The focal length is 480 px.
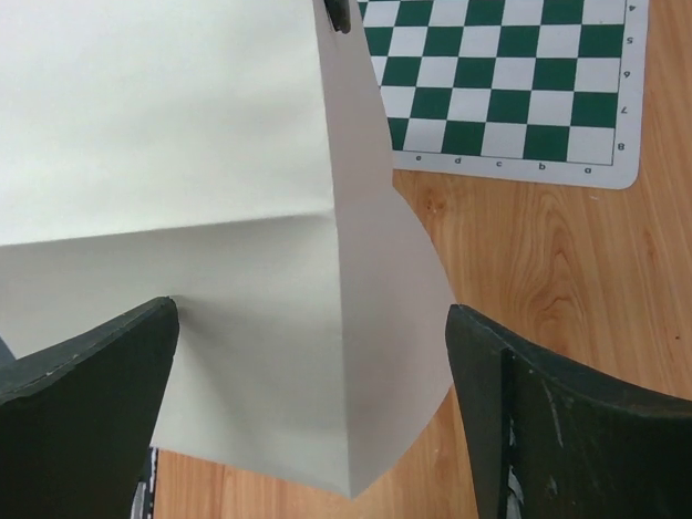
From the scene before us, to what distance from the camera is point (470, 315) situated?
0.13 meters

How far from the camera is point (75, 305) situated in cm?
14.7

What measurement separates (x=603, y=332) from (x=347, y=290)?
0.33 m

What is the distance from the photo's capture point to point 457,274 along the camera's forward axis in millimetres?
425

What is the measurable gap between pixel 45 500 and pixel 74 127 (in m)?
0.10

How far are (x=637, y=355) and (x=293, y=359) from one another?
0.34 m

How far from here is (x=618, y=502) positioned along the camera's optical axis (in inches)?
2.50

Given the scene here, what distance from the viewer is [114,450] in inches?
3.99

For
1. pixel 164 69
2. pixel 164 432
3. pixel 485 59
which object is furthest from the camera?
pixel 485 59

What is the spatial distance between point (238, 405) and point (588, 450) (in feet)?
0.38

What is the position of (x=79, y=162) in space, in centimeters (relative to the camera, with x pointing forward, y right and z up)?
(12.8, -7.4, 2.7)

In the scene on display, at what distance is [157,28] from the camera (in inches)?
4.74

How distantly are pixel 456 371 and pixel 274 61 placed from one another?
9.5 centimetres

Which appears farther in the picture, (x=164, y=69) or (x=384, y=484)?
(x=384, y=484)

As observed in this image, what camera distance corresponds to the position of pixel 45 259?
13.4cm

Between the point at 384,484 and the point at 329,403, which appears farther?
the point at 384,484

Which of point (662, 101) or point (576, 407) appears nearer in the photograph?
point (576, 407)

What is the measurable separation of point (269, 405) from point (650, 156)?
411 mm

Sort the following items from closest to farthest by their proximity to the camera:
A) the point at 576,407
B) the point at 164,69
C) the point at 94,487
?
the point at 576,407
the point at 94,487
the point at 164,69

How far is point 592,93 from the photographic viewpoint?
0.44 m

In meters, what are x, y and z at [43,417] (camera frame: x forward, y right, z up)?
(0.077, -0.050, -0.026)

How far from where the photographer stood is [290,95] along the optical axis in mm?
120

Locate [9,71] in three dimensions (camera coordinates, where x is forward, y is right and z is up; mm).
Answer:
(127, -93, 52)
